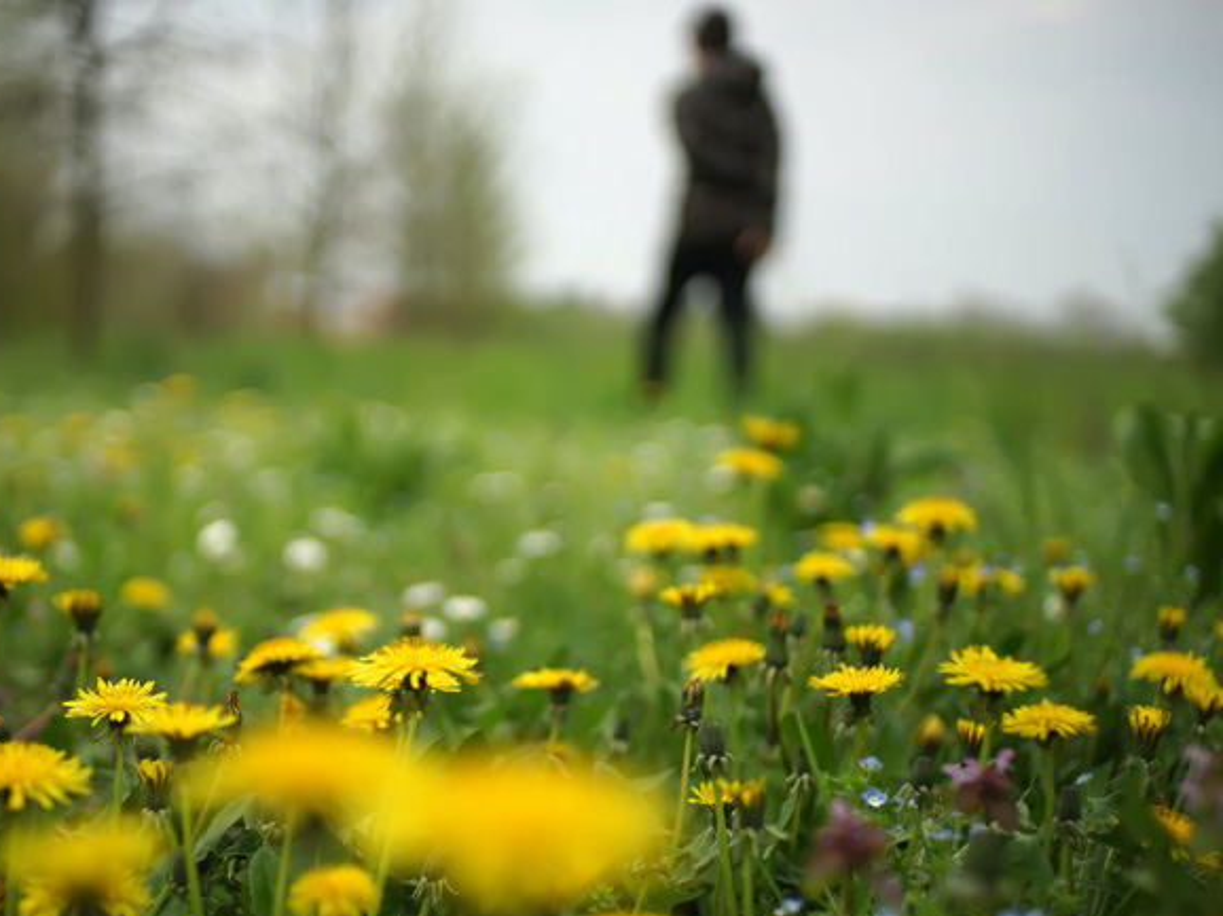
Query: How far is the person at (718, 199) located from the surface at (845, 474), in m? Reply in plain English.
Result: Estimated: 2.35 meters.
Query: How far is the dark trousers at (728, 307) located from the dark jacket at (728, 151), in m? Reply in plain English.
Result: Estimated: 0.68 meters.
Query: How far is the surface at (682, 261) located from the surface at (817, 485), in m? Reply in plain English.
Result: Estimated: 2.39 meters.
